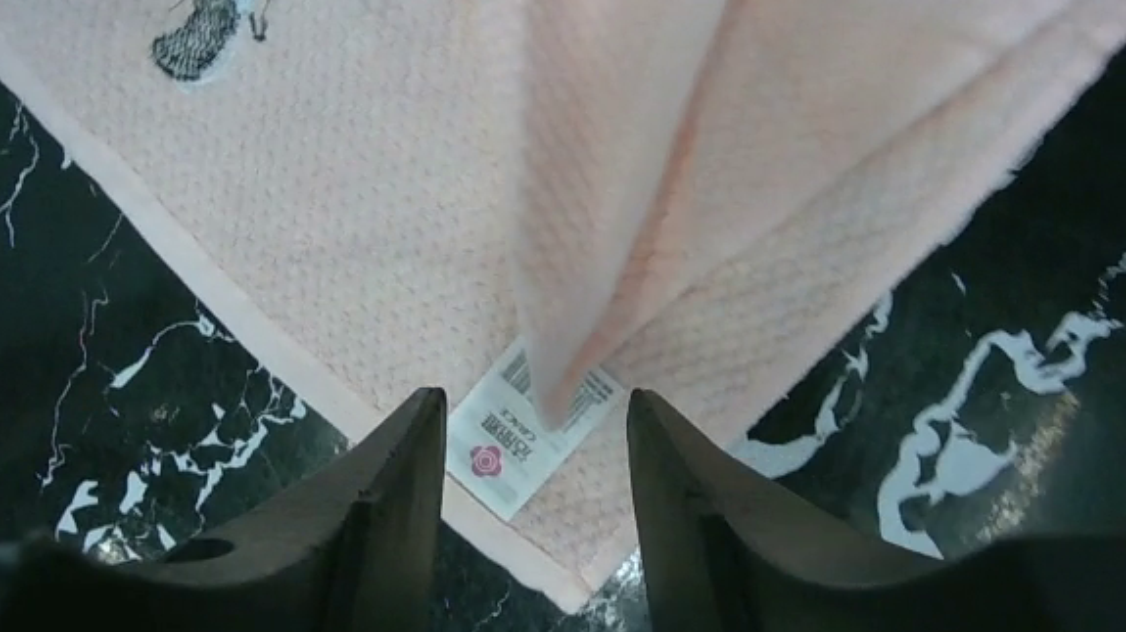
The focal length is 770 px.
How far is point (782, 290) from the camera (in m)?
0.188
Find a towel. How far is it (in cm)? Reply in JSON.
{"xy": [629, 104], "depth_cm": 19.1}
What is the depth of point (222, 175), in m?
0.217
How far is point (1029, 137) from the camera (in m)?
0.172
